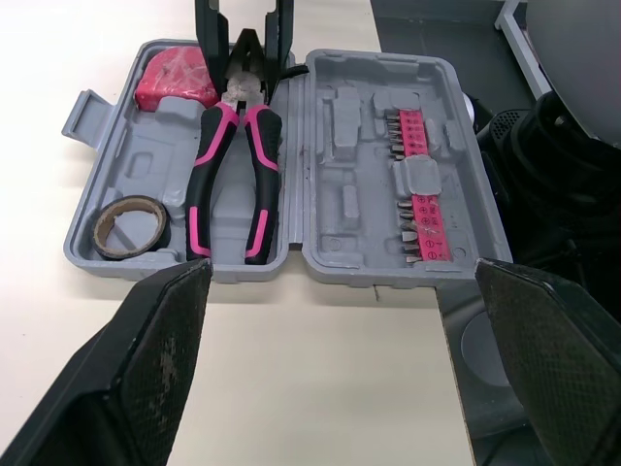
[INFO] lens-to-red tape measure at (176, 80) distance: 0.272 m.
[INFO] lens-to-surface at (1, 426) distance: 0.174 m.
[INFO] lens-to-surface at (56, 191) distance: 0.241 m.
[INFO] lens-to-surface at (174, 139) distance: 0.258 m.
[INFO] lens-to-surface at (319, 88) distance: 0.293 m.
